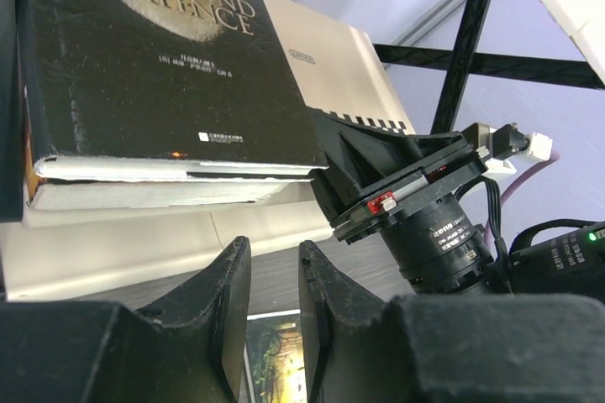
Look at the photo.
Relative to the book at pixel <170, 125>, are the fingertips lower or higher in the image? Lower.
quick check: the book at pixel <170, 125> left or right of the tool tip Left.
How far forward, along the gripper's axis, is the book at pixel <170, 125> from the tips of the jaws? 4.6 cm.
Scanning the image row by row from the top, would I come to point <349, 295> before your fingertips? No.
